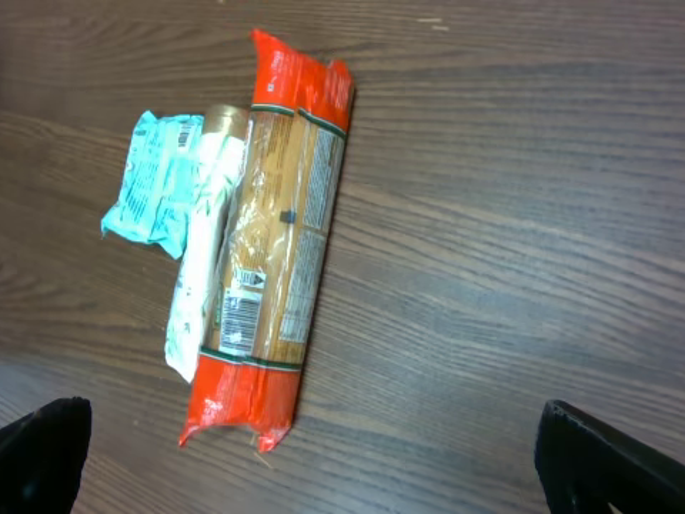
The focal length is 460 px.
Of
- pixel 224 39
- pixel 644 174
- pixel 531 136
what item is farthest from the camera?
pixel 224 39

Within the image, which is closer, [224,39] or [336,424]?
[336,424]

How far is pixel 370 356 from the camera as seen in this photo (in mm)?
341

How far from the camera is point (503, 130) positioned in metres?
0.342

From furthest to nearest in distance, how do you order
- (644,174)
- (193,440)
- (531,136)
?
(193,440) → (531,136) → (644,174)

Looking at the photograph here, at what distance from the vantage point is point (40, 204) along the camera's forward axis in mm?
468

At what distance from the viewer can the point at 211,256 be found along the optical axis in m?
0.341

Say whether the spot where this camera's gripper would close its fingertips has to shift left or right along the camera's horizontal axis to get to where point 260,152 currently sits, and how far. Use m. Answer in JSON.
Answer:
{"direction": "left", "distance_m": 0.053}

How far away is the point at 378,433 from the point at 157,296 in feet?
0.735

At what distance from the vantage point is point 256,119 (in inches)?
13.34

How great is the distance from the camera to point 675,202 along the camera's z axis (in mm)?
304

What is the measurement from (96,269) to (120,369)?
101 mm

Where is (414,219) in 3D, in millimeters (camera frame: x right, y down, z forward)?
(53, -28, 350)

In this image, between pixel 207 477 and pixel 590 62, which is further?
pixel 207 477

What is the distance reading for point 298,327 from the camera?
1.105 feet

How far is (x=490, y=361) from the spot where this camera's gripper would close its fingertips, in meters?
0.250

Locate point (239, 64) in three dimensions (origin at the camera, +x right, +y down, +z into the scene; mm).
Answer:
(-96, -178, 422)

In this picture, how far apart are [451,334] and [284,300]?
0.119 meters

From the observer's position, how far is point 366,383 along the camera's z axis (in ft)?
1.111

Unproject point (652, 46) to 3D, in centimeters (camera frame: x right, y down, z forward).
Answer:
(20.8, -14.2, 32.4)

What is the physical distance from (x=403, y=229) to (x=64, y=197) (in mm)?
353

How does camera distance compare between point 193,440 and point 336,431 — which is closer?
point 336,431

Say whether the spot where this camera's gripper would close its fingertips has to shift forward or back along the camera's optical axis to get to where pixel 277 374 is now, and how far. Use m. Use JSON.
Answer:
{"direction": "forward", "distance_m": 0.228}

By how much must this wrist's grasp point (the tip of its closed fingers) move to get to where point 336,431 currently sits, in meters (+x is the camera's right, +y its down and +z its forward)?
(0.002, 0.094, 0.244)

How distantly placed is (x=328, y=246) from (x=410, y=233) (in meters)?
0.064

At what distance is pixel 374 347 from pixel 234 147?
0.188 meters

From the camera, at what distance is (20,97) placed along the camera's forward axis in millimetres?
508
